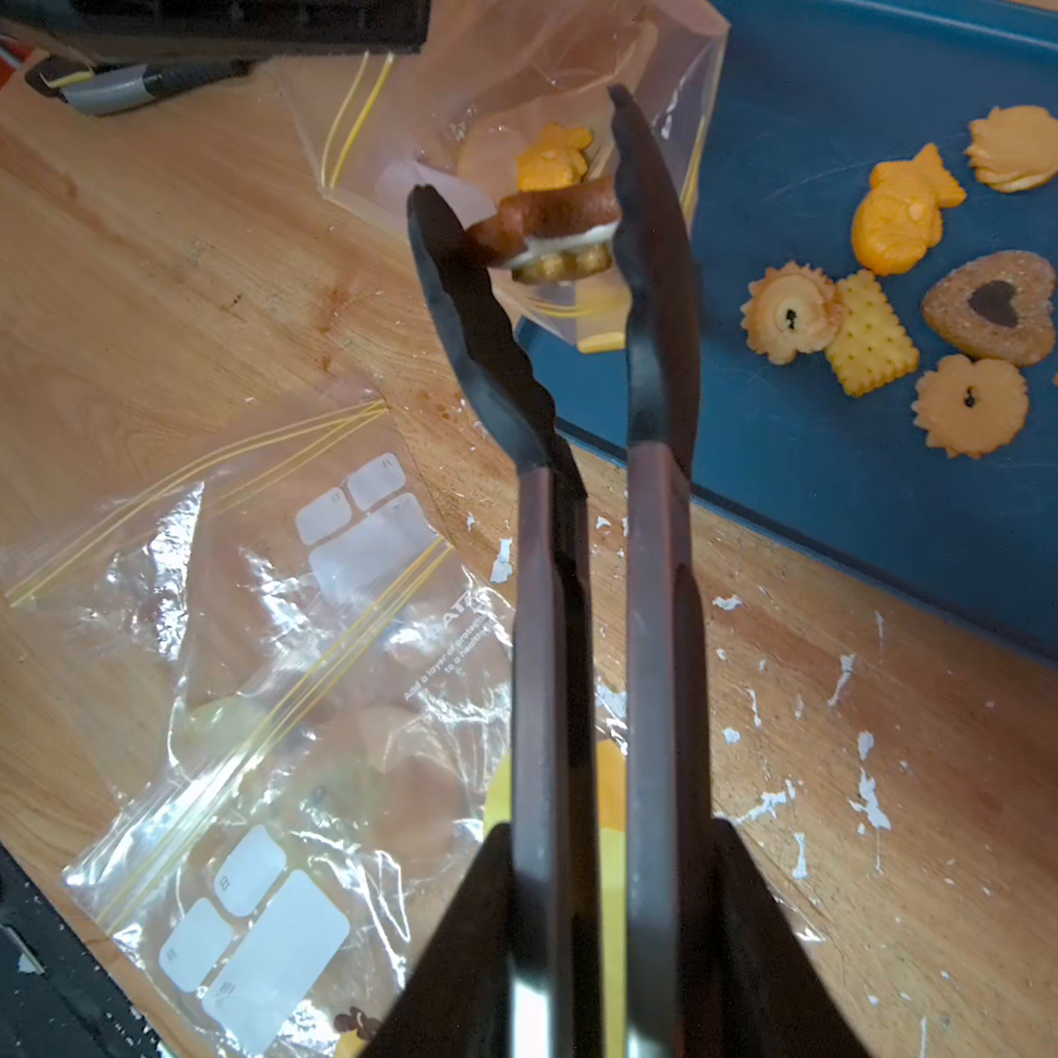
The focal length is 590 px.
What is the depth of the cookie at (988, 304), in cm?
25.5
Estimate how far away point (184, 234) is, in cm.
34.6
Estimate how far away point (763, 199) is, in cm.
28.9
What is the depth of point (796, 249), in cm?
28.0
